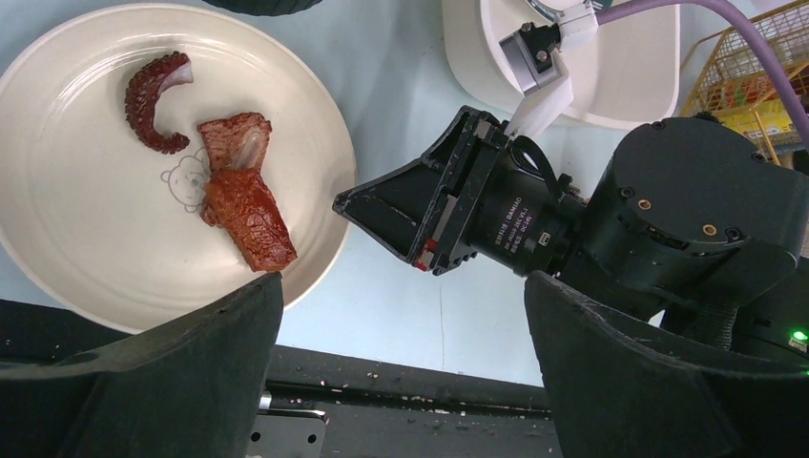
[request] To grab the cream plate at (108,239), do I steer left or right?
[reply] Left
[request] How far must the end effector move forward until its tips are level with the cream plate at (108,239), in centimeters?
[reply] Roughly 7.3 centimeters
